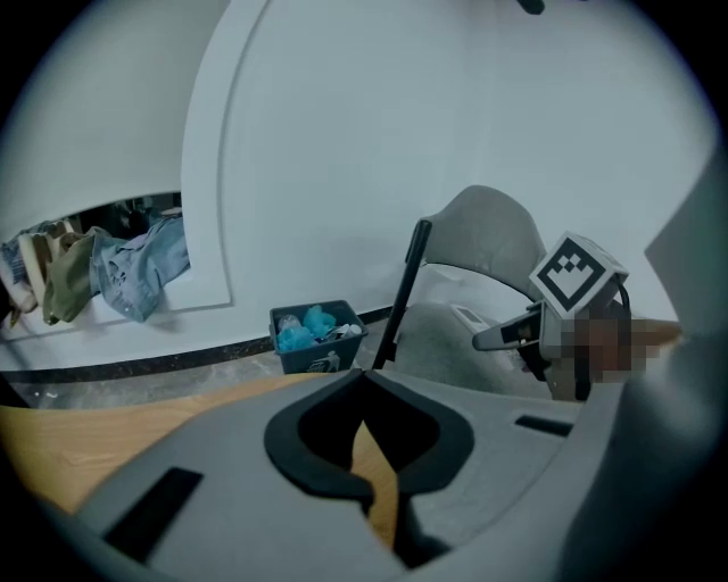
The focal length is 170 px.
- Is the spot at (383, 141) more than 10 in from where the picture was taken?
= Yes
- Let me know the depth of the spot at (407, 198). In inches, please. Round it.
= 27
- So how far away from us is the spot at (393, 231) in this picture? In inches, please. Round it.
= 29
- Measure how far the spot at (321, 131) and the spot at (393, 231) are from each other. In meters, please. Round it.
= 0.47
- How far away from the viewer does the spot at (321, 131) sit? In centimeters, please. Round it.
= 39
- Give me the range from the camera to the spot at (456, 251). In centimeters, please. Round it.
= 47
